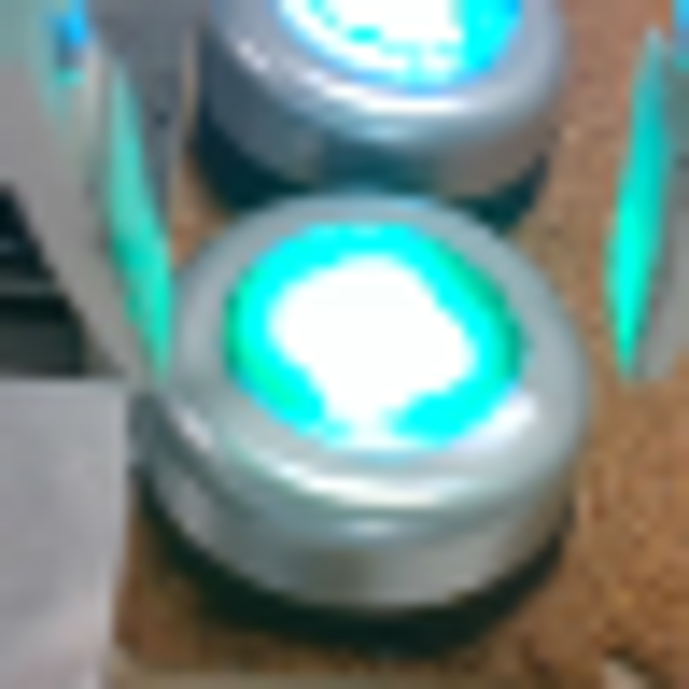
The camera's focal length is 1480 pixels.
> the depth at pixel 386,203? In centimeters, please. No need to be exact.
24cm
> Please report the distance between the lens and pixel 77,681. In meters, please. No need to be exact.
0.69m
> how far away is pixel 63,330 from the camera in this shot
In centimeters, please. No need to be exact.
184cm
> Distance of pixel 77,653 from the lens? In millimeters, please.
701mm
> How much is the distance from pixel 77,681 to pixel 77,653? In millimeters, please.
14mm
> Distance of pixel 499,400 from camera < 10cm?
no
